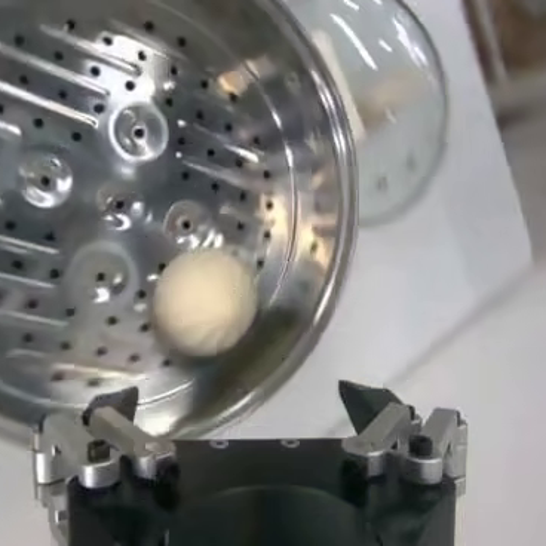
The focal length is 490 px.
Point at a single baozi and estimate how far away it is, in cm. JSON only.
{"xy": [205, 300], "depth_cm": 32.8}
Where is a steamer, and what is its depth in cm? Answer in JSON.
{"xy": [98, 223], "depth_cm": 33.2}
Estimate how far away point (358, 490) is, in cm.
14.3
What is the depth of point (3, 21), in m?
0.30
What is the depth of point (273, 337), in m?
0.34
